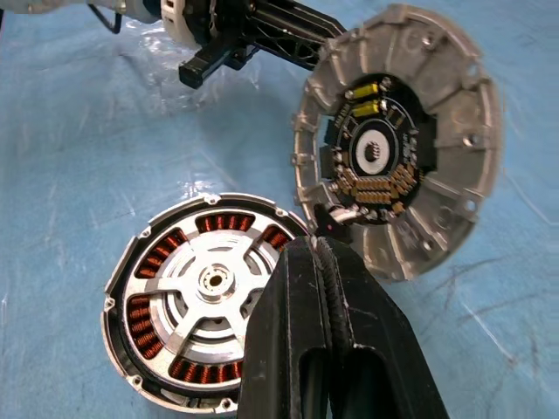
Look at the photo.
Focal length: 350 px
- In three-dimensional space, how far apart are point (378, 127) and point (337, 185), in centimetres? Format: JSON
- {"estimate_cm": 2.9}
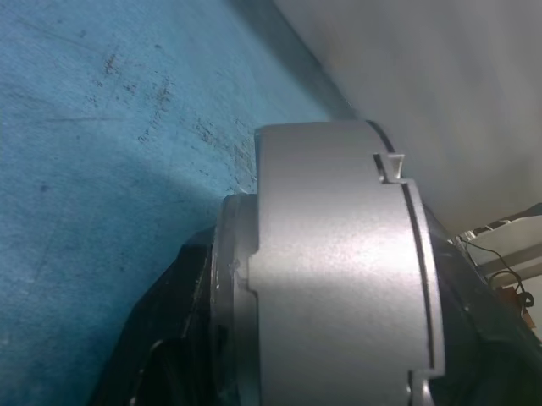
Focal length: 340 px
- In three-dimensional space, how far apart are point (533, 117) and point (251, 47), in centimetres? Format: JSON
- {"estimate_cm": 55.2}
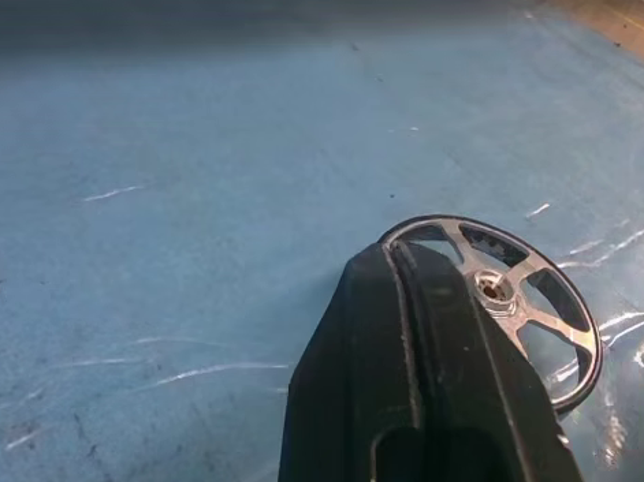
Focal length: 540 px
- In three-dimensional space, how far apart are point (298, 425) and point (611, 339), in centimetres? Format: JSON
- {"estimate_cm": 20.1}
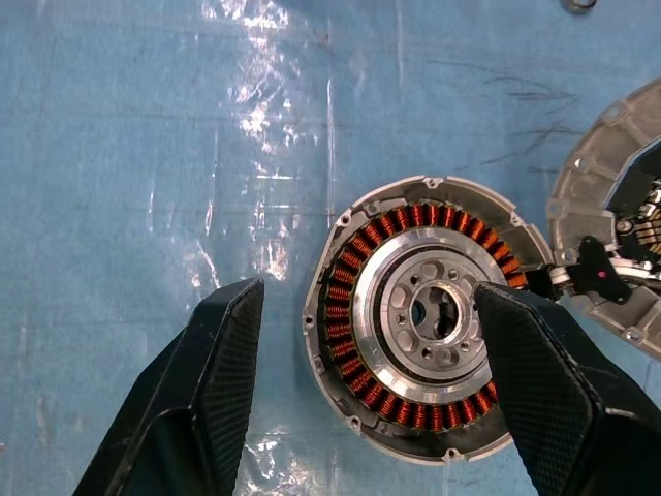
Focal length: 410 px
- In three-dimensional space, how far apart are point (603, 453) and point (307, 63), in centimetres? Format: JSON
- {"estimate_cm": 16.2}
